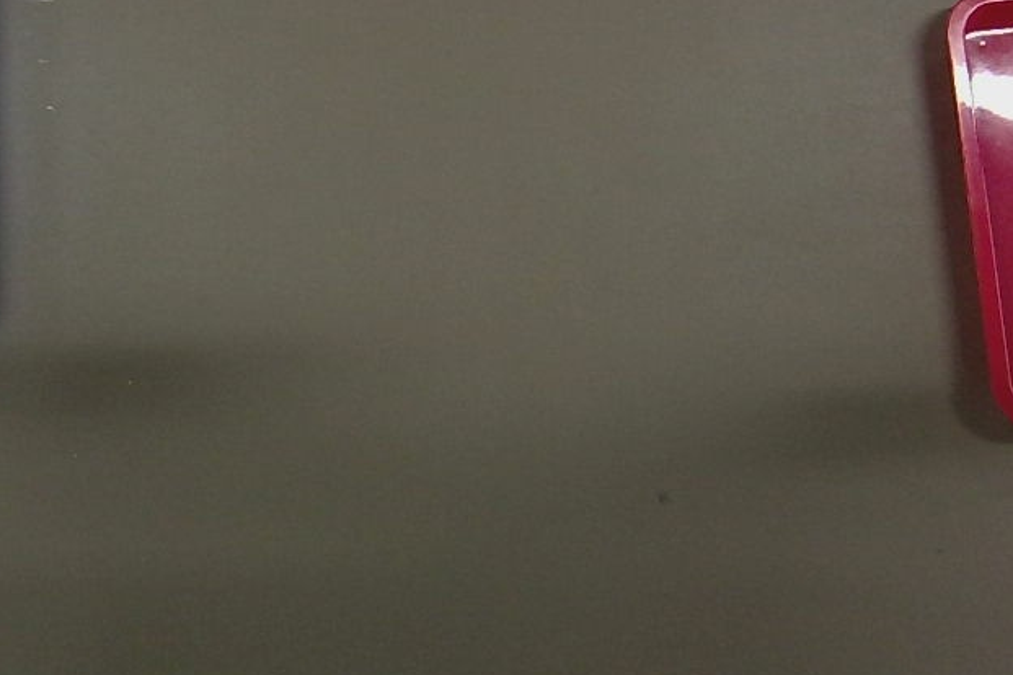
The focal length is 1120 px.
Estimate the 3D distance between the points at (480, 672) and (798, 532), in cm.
25.8
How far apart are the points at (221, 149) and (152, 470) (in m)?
0.25
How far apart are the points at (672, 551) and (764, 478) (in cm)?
8.8
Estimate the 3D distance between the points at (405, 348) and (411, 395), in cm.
3.6
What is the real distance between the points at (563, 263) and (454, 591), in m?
0.26
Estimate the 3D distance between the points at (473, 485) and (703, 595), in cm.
18.8
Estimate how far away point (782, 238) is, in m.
0.85
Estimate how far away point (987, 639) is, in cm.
81.8
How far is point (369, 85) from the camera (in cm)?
87.0
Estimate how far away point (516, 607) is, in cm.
82.5
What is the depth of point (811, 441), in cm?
84.0
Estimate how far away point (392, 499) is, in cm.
83.7
